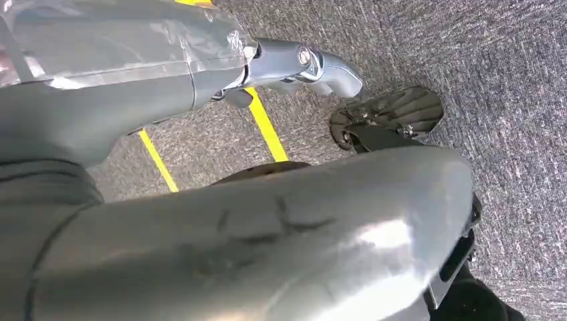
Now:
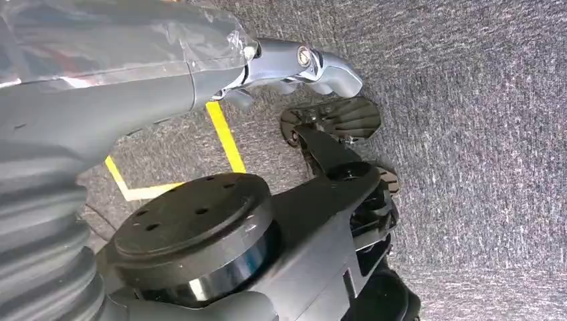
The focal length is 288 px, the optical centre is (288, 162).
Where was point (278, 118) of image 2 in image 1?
[327, 121]
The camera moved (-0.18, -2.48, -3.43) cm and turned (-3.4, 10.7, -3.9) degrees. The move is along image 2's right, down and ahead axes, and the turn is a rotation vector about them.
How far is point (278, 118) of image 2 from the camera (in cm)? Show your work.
In image 1: (327, 121)
Lens distortion: small
Corrected for the turn = (327, 121) rotated by (3.4, -10.7, 3.9) degrees = (276, 105)
Shift in y = 105 − 118 = -13 px
Pixels from centre = 105 − 162 = -57 px
Depth = (focal length × move down − pixels from centre × move ahead) / shift = (288 × (-2.48) − (-57) × (-3.43)) / (-13) = (-714.24 − 195.51) / (-13) = -909.75 / (-13) = 70.0 cm
